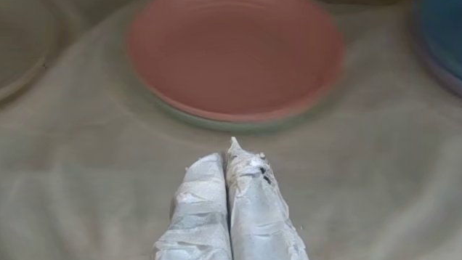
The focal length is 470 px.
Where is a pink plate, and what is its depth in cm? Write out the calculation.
Pixel: (234, 44)
Edges: (128, 50), (341, 50)
Span in pixels = 341 − 128 = 213 px
Physical span ≈ 18.7 cm
Distance from the camera = focal length × physical span / span in pixels = 470 × 18.7 / 213 = 41.3 cm
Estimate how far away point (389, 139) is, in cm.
39.2
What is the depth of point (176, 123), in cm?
38.7
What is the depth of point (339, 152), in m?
0.39
